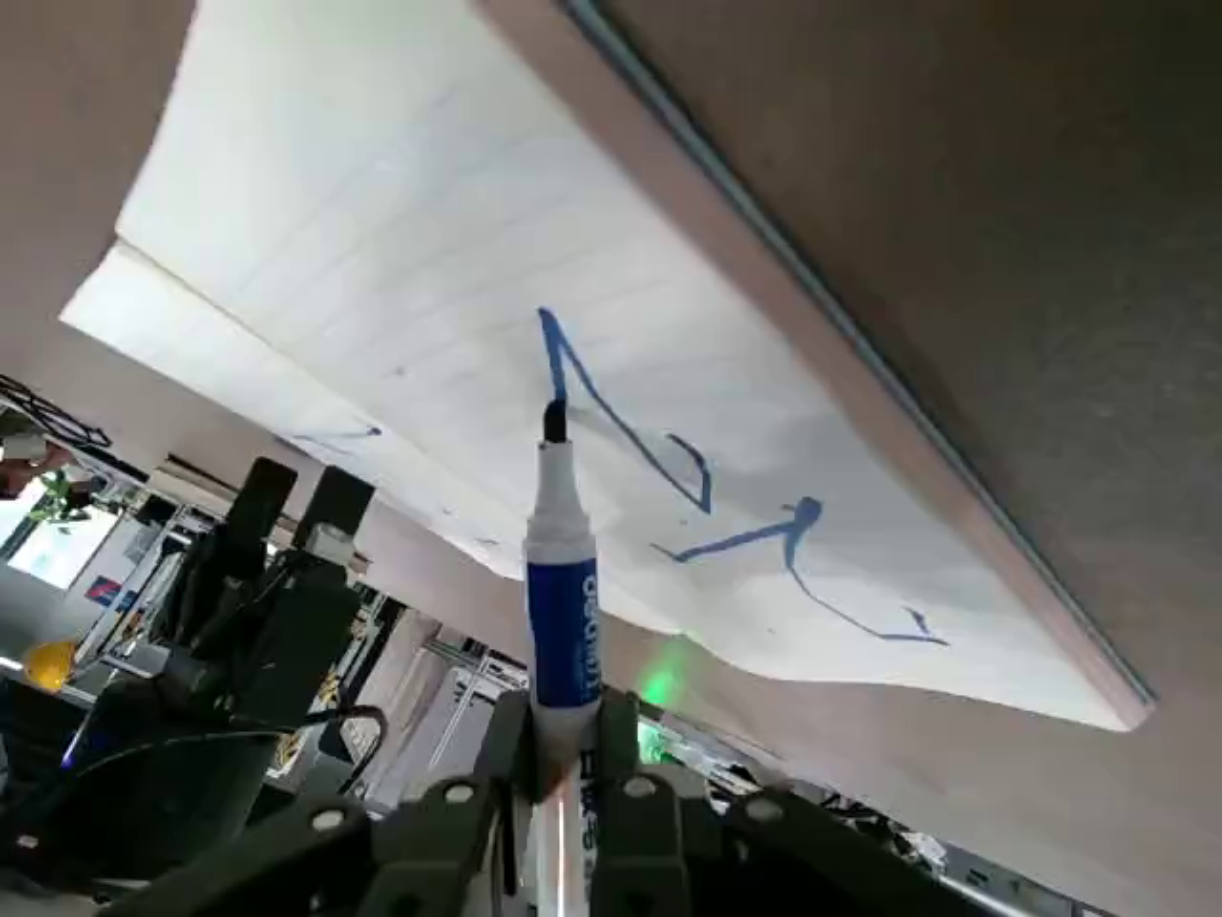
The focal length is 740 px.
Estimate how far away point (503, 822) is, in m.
0.12
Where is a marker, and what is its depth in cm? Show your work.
Pixel: (562, 568)
Endpoints: (533, 659), (596, 657)
Span in pixels = sqrt((596 - 533)**2 + (659 - 657)**2) = 63 px
Actual span ~ 1.2 cm
Distance from the camera = focal length * actual span / span in pixels = 740 * 1.2 / 63 = 14.1 cm
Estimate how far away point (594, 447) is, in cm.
15.0
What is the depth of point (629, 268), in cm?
9.4
